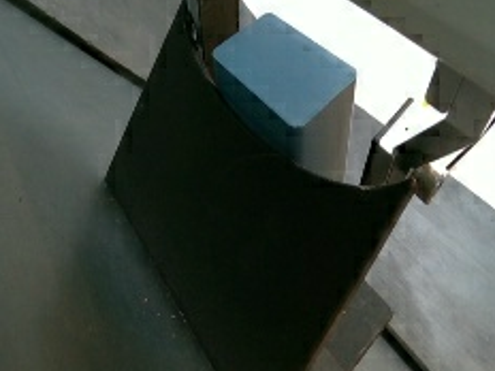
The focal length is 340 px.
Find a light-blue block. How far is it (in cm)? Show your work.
Location: (284, 86)
Edges: (220, 45), (349, 131)
Span in the image = √((349 - 220)² + (131 - 45)²) = 155 px
Actual span ≈ 5.7 cm
Depth = focal length × actual span / span in the image = 340 × 5.7 / 155 = 12.5 cm
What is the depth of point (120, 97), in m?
0.296
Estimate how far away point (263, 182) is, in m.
0.113
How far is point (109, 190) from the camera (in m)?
0.157
